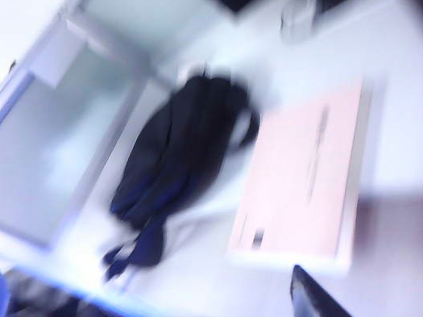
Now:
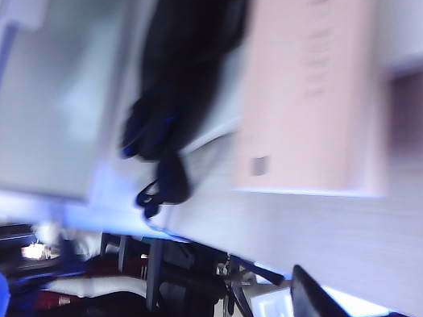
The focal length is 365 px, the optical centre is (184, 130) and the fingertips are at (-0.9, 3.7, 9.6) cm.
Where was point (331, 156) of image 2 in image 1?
[318, 237]
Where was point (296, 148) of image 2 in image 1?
[289, 228]
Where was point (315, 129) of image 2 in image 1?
[306, 219]
